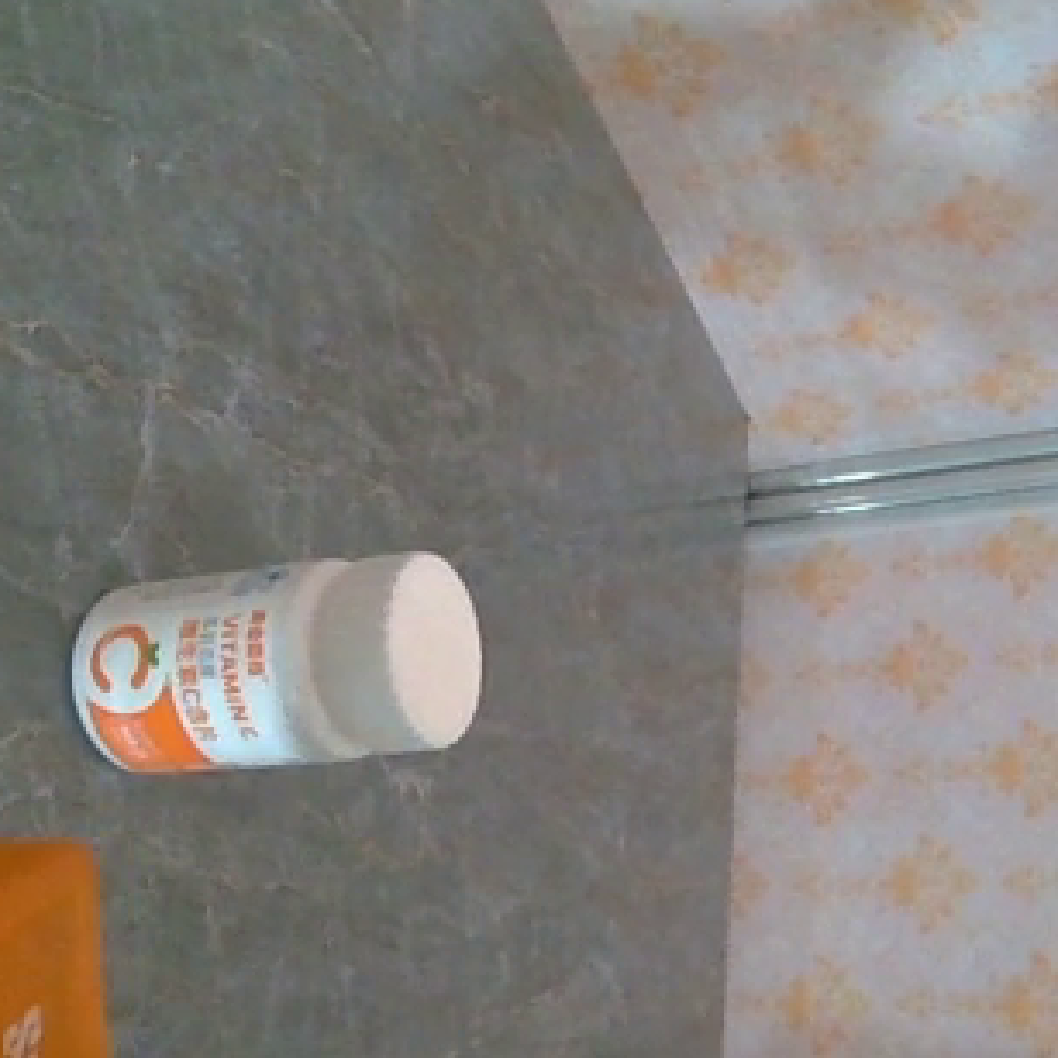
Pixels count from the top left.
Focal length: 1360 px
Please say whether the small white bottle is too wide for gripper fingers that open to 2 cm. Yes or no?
Yes
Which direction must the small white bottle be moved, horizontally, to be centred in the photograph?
Right
